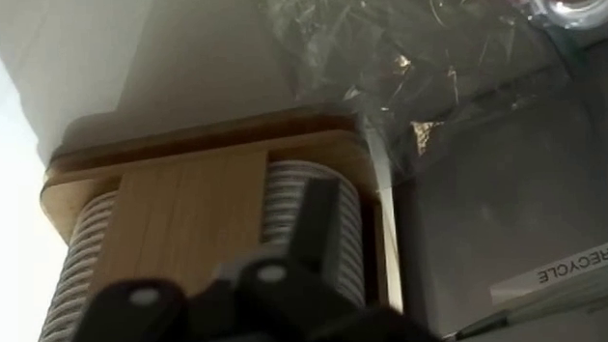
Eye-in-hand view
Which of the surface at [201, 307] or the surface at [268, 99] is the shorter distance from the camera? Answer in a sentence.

The nearer to the camera, of the surface at [201, 307] and the surface at [268, 99], is the surface at [201, 307].

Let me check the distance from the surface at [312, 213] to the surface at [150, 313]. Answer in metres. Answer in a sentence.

The surface at [312, 213] and the surface at [150, 313] are 0.042 meters apart.

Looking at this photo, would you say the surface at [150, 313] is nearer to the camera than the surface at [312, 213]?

Yes.

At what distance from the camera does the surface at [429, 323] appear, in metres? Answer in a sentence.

Seen from the camera, the surface at [429, 323] lies at a depth of 0.394 meters.

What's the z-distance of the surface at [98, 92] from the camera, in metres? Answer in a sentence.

From the look of it, the surface at [98, 92] is 0.468 meters from the camera.

